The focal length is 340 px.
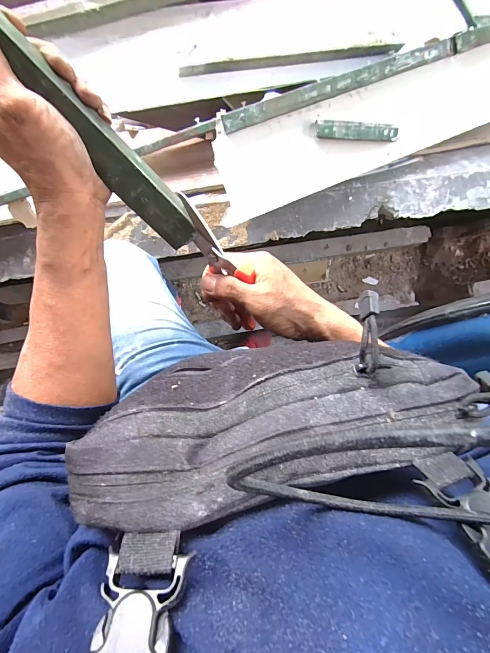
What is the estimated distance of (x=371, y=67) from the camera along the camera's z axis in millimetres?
753

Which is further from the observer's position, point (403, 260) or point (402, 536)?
point (403, 260)

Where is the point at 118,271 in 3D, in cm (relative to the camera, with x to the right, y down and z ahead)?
(-22.9, -9.8, 60.8)

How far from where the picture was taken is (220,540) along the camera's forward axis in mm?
160

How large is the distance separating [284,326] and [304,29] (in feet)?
2.665

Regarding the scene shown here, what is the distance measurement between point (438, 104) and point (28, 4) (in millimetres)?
900

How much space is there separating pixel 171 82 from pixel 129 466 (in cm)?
82.5

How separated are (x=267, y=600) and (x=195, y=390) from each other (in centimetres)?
10.7

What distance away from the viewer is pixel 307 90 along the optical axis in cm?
73.1

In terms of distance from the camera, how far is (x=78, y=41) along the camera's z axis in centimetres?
69.1

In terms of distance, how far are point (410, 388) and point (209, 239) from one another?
7.77 inches

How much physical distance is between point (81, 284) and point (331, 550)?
0.251m

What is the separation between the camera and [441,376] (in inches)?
8.00

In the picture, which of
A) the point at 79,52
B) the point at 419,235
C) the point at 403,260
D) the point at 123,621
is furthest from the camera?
the point at 403,260

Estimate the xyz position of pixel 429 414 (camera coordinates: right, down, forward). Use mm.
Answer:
(107, 51, 193)

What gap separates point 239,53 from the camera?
0.738m

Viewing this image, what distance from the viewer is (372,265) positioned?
1.419m

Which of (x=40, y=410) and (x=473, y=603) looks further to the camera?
(x=40, y=410)

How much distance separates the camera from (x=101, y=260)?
0.955ft

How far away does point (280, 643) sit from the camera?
136mm

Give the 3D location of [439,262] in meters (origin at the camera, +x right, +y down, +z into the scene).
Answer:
(0.838, -0.273, 1.467)

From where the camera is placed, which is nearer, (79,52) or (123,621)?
(123,621)

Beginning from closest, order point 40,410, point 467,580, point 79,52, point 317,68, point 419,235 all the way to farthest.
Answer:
point 467,580 < point 40,410 < point 79,52 < point 317,68 < point 419,235
